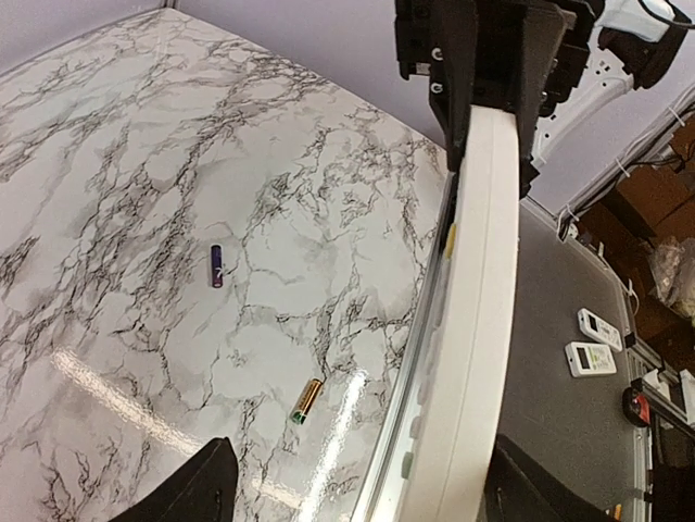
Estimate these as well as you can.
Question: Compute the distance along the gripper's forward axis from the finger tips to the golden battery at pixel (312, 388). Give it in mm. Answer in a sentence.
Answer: The fingertips would draw level with the golden battery at pixel (312, 388) after a forward move of 175 mm.

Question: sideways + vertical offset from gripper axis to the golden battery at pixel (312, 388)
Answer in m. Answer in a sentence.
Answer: The in-plane displacement from the gripper axis to the golden battery at pixel (312, 388) amounts to 0.039 m to the left and 0.135 m down.

